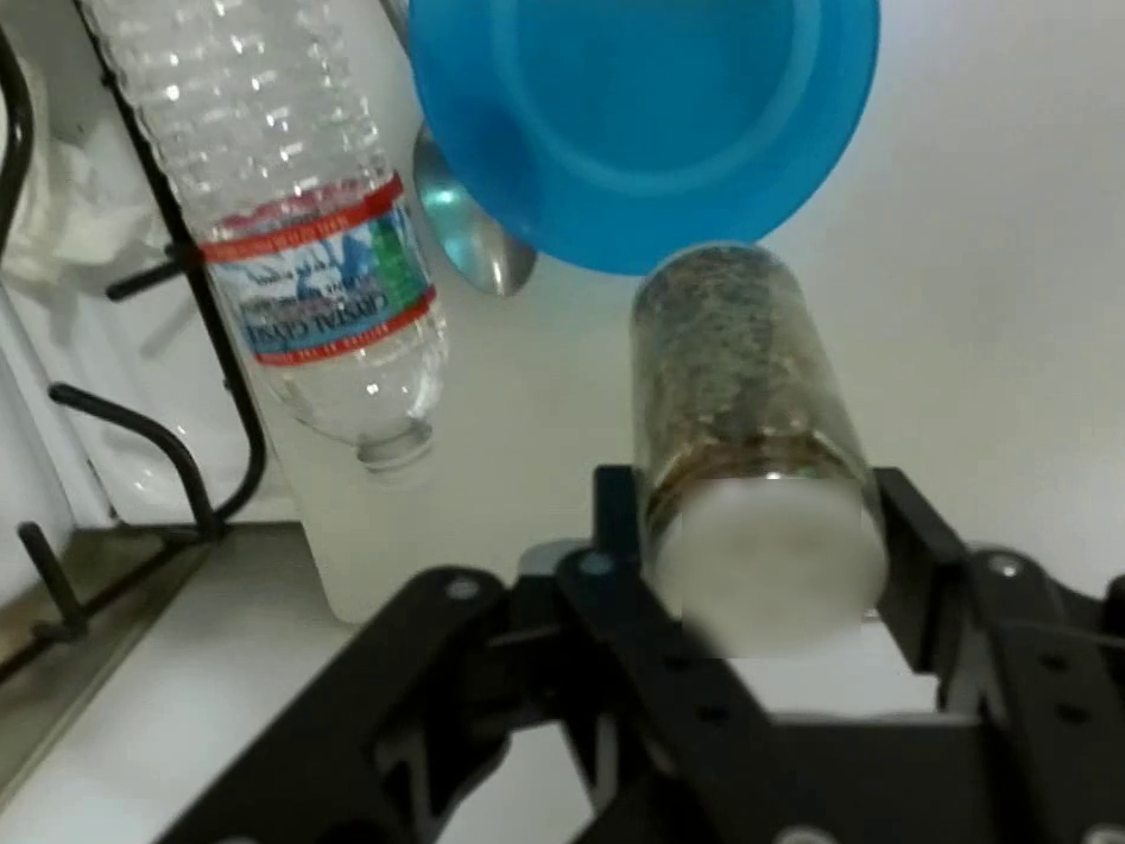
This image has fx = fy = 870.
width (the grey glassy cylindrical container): 37 mm
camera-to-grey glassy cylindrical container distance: 131 mm
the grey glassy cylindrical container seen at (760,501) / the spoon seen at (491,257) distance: 169 mm
